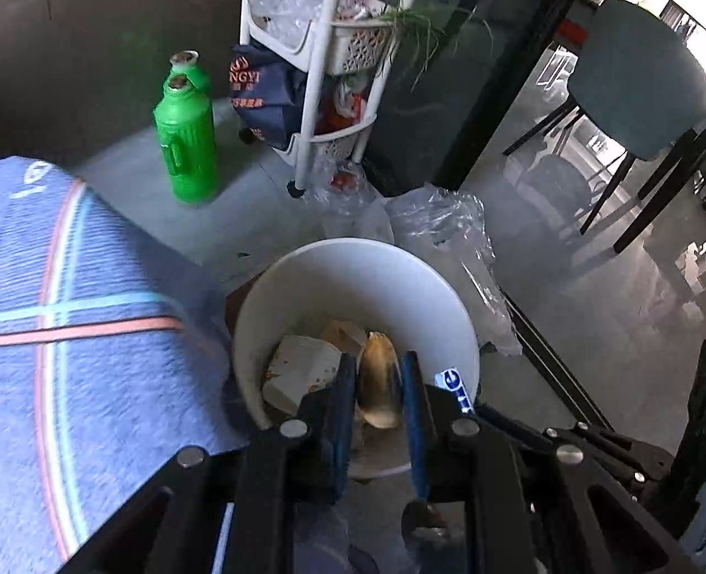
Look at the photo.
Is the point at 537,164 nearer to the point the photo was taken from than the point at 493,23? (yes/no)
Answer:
no
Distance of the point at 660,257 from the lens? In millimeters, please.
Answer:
1283 mm
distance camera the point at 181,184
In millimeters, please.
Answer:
761 mm
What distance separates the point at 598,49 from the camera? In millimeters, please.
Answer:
696 mm
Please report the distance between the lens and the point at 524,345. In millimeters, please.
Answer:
837 mm
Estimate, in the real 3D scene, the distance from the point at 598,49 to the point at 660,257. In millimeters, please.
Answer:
1223 mm
